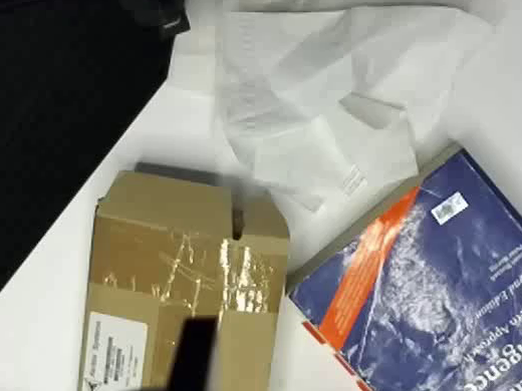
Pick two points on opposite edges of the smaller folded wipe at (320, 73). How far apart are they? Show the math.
Actual size ≈ 21.4 cm
Opposite edges: (220, 129), (453, 0)
Size in the image = √((453 - 220)² + (129 - 0)²) = 266 px
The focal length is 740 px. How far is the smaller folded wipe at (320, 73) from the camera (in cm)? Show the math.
Depth = focal length × actual size / size in the image = 740 × 21.4 / 266 = 59.5 cm
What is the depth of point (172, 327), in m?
0.579
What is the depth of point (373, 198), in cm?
61.9
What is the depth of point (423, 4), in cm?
58.8
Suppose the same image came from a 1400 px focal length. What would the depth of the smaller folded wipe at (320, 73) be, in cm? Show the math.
Depth = focal length × actual size / size in the image = 1400 × 21.4 / 266 = 112.6 cm
